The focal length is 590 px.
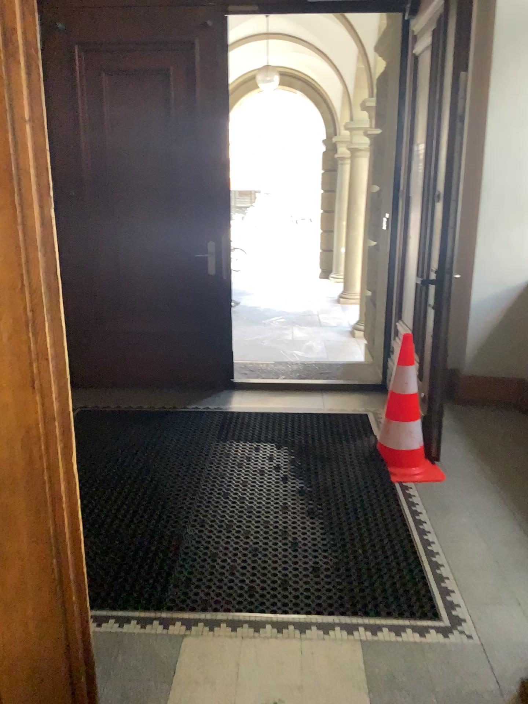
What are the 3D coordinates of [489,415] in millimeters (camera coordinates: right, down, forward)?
(1526, 478, 3949)

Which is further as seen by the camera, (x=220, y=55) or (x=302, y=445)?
(x=220, y=55)

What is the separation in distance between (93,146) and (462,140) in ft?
8.37

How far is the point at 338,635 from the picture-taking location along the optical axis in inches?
78.0

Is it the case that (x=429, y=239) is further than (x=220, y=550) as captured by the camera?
Yes

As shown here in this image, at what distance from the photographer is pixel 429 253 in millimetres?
3006

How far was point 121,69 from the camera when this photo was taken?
13.0 ft

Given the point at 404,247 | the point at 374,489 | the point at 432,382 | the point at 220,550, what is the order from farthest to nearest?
1. the point at 404,247
2. the point at 432,382
3. the point at 374,489
4. the point at 220,550

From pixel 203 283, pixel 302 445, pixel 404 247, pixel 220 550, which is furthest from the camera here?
pixel 203 283

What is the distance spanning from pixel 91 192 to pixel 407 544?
3198mm

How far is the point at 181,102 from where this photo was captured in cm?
400

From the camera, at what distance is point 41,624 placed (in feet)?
4.17

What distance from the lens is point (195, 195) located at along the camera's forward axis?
414cm

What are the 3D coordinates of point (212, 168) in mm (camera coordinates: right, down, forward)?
(-356, -1229, 4082)

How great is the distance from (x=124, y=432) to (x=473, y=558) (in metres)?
2.17

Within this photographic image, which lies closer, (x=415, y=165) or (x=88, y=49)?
(x=415, y=165)

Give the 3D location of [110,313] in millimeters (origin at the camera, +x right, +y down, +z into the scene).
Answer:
(-1155, -232, 4430)

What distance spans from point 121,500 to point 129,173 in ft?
7.80

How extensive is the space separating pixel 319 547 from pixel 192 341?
2259 millimetres

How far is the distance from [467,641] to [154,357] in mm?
3060

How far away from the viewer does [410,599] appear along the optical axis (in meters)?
2.15

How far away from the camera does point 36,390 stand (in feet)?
3.67

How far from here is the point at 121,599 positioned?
2.16 metres
